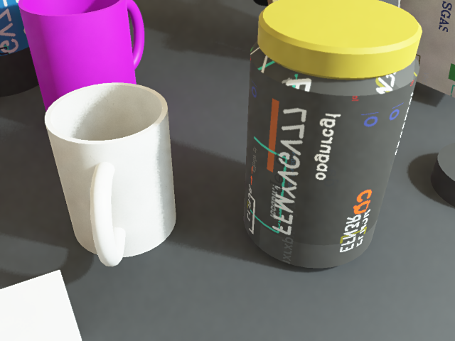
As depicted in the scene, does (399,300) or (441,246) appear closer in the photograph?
(399,300)

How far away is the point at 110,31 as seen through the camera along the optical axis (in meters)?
0.352

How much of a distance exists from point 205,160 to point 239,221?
0.239 feet

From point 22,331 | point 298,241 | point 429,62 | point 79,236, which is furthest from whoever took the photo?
point 429,62

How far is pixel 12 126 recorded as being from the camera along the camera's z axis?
1.335 ft

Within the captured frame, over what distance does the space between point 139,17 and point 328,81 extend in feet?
0.891

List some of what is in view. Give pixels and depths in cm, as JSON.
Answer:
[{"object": "jar", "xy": [325, 124], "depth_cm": 21.7}]

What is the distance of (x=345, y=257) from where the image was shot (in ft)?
0.906

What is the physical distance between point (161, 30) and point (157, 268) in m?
0.386

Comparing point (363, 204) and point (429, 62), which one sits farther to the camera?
point (429, 62)

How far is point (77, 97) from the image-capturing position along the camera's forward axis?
0.929ft

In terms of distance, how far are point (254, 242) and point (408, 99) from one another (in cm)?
13.0

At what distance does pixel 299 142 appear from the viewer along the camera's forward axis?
0.228 metres

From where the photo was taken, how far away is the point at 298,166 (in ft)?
0.774

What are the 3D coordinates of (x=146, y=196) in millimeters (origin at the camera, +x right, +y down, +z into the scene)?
(-46, 15, 270)

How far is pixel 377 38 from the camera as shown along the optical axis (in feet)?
0.683

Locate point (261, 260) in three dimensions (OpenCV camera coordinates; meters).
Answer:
(0.021, 0.055, 0.289)

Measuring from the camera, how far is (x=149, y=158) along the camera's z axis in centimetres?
25.8
